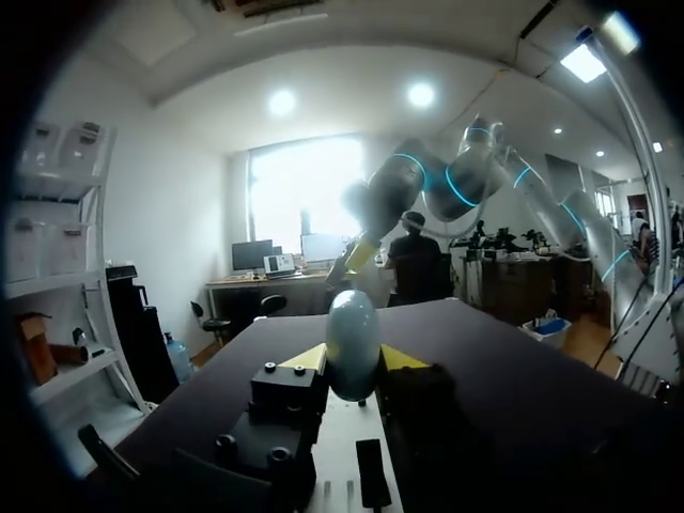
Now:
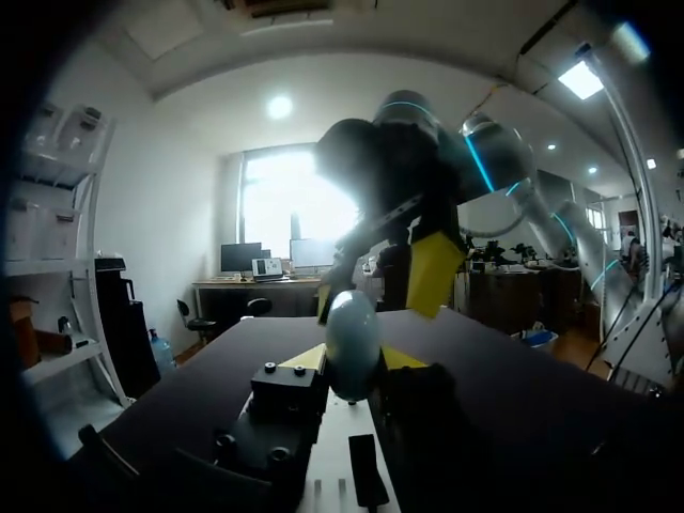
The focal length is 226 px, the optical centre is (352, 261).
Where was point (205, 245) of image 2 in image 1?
[216, 245]
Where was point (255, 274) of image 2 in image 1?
[268, 271]
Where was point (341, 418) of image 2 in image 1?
[352, 421]
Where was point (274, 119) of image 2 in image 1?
[277, 116]
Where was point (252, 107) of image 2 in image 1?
[254, 106]
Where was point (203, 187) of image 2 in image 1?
[210, 188]
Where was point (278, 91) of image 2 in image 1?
[279, 88]
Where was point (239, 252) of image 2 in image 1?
[251, 250]
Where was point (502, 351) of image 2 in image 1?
[512, 347]
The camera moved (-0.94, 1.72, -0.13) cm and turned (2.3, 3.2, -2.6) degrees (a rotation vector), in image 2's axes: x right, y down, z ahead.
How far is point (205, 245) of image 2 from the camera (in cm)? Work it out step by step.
Match in image 1: (216, 245)
Lens distortion: too large to triangulate
Estimated depth ≈ 228.7 cm
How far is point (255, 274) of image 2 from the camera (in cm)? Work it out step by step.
Match in image 1: (268, 271)
Lens distortion: small
With the camera's turn undone = (268, 271) rotated by (-2.3, -3.2, 2.6) degrees = (253, 276)
Shift in x = 253 - 255 = -2 px, too small to triangulate
Estimated depth ≈ 211.3 cm
